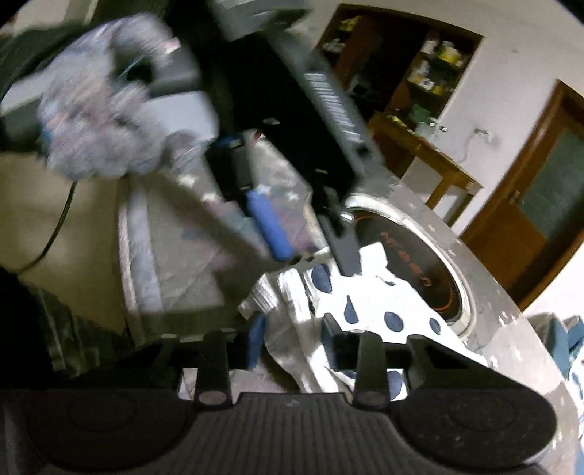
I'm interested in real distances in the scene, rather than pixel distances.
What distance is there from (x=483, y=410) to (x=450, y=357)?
0.03 m

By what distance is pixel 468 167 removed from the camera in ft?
6.07

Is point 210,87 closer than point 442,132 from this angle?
Yes

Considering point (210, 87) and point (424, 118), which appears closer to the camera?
point (210, 87)

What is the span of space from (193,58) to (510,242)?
8.258ft

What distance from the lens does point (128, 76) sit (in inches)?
3.48

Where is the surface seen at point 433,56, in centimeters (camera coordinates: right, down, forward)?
(142.9, -199.4, 191.5)

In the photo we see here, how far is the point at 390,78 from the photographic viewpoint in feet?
9.51

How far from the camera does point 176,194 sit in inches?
10.11

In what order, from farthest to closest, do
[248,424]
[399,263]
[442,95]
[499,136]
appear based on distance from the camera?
[442,95] > [499,136] > [399,263] > [248,424]

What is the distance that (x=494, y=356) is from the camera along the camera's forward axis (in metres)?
0.30

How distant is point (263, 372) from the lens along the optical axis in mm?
160

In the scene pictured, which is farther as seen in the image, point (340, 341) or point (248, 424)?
point (340, 341)

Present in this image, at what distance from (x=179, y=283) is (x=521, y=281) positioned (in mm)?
2509

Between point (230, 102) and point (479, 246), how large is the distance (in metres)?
2.50

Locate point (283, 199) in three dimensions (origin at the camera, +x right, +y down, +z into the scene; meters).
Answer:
(-0.011, -0.069, 0.342)

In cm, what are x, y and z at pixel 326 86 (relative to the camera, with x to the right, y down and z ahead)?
(1.4, -6.9, 9.6)

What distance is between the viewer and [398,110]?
2.42 meters

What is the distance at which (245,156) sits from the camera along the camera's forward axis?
17.8 centimetres

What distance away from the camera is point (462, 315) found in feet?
1.13

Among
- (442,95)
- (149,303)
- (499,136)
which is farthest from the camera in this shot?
(442,95)

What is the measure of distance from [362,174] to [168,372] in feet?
0.32

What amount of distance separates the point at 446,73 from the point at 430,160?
4.897 ft
